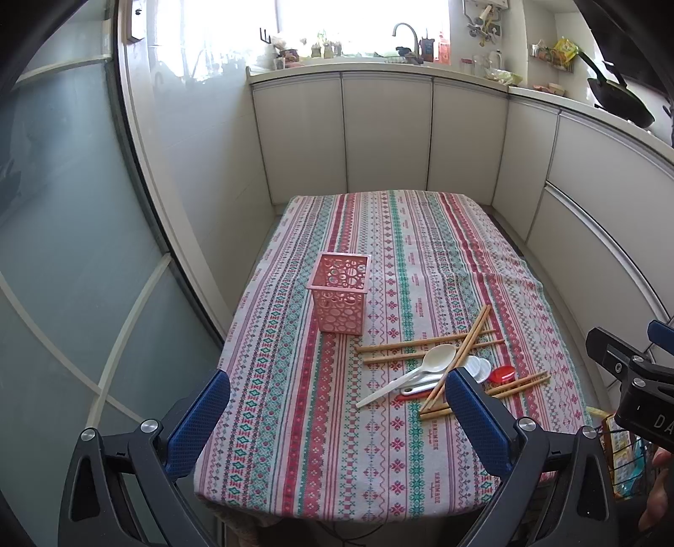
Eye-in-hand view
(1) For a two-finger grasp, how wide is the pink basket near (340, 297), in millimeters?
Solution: Somewhere near 71 mm.
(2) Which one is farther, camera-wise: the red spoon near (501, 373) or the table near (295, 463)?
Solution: The more distant is the red spoon.
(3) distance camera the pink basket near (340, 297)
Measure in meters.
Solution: It's roughly 0.339 m from the lens.
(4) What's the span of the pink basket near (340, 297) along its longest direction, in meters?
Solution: I'd say 0.122 m.
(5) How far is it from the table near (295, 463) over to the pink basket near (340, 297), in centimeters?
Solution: They're about 22.1 cm apart.
